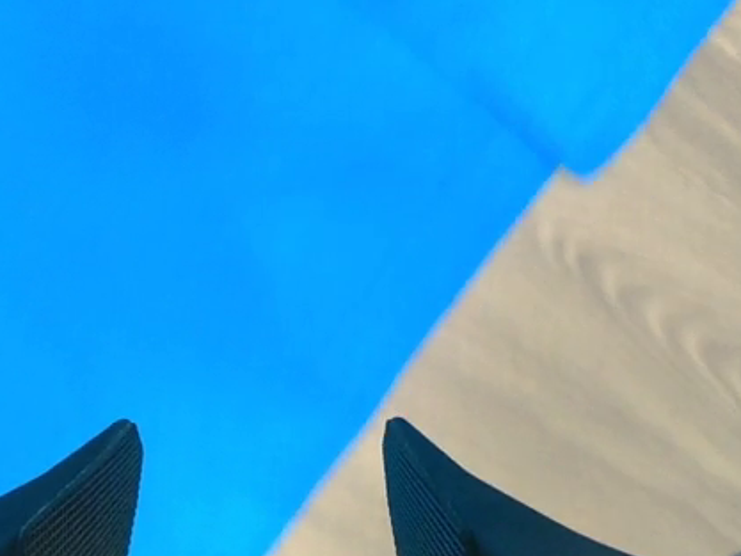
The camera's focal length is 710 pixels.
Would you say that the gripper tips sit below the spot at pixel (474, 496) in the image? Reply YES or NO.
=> NO
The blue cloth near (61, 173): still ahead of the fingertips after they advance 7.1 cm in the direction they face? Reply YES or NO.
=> YES
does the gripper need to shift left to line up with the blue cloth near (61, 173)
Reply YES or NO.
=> YES
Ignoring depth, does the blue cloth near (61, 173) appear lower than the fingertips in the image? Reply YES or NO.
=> NO
